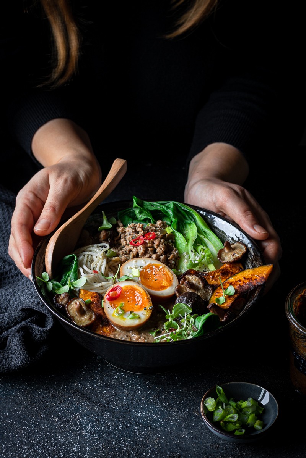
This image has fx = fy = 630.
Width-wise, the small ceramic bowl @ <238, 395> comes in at 6 centimetres.
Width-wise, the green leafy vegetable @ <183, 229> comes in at 7 centimetres.
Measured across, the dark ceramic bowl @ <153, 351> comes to 17 centimetres.
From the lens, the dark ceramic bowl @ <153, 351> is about 51 centimetres away.
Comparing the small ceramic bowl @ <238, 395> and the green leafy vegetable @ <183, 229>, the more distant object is the green leafy vegetable.
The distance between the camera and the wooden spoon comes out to 63 centimetres.
